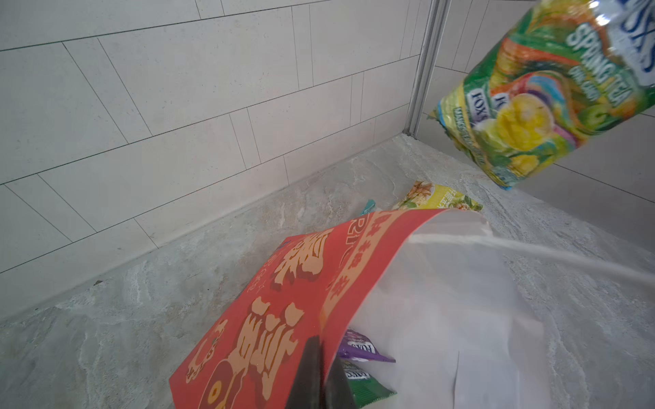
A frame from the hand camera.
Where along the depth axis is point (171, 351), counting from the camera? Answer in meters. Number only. 0.335
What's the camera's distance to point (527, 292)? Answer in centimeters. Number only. 36.8
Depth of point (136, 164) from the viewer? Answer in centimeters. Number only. 41.8
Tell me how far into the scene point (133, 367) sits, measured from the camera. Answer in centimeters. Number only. 32.3
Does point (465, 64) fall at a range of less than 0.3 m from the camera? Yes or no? no
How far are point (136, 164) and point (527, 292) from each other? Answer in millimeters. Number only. 703
